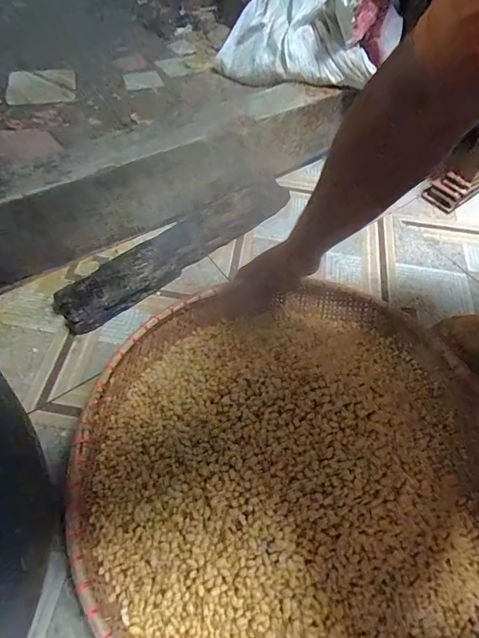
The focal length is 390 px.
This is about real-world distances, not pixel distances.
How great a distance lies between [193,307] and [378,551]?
0.380 metres

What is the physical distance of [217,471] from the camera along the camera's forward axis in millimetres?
417

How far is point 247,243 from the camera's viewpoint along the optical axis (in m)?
0.772

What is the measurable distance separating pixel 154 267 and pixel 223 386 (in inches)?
11.60

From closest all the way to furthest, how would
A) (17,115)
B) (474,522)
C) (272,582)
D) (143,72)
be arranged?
(272,582)
(474,522)
(17,115)
(143,72)

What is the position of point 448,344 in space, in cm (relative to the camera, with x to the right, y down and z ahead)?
(33.3, 4.0, 62.5)

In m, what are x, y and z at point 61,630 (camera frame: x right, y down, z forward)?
(-0.198, 0.346, 0.435)

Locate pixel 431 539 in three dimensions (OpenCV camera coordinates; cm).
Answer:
(21.0, 24.1, 42.7)

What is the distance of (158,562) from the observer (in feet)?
1.360

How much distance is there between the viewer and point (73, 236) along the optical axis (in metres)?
0.681

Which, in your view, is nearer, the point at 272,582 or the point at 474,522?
the point at 272,582

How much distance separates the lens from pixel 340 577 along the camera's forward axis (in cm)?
37.3

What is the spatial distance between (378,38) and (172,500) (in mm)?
937

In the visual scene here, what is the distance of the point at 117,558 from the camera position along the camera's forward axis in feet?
1.410

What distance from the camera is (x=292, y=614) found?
0.373 metres

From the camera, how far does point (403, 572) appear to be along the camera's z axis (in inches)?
15.66

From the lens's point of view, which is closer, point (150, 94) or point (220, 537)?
point (220, 537)

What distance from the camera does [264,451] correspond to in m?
0.415

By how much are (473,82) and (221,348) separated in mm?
393

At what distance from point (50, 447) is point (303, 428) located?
34.4cm

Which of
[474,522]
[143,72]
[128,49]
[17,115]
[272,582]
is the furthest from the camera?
[128,49]

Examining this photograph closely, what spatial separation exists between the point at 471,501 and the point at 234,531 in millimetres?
316
